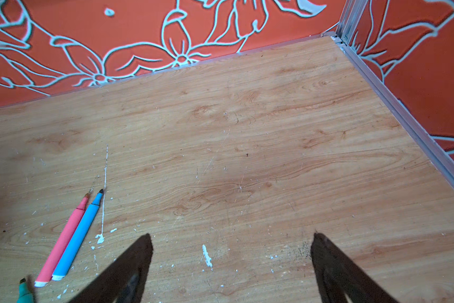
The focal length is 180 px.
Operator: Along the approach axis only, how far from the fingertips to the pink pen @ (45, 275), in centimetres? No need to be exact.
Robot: About 9 cm.
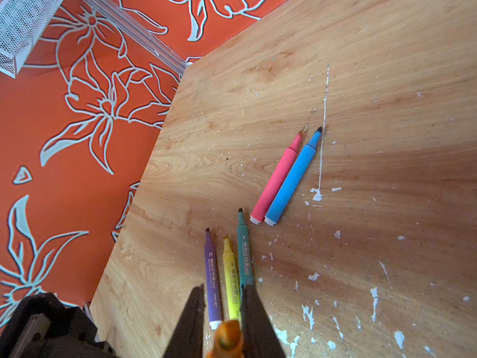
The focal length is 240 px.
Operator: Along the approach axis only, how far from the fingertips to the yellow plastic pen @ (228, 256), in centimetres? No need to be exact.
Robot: About 16 cm.
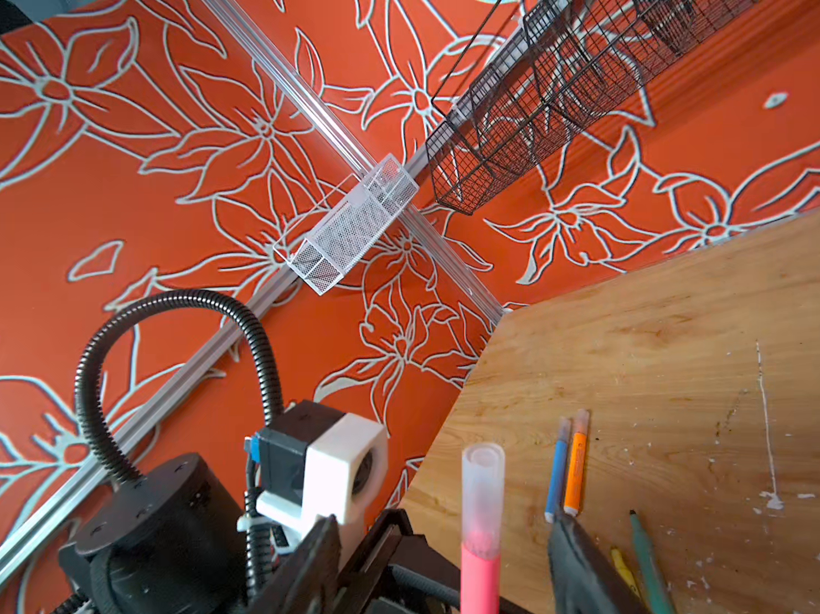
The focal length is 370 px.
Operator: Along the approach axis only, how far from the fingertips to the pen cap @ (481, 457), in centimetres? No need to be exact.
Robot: About 3 cm.
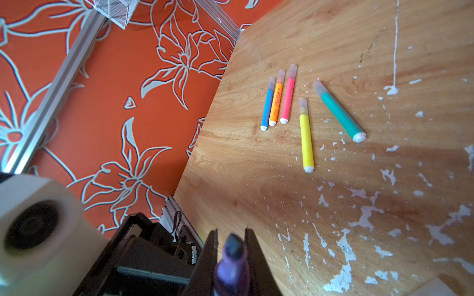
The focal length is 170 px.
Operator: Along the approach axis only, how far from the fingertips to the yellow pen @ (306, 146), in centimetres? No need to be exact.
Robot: About 17 cm.
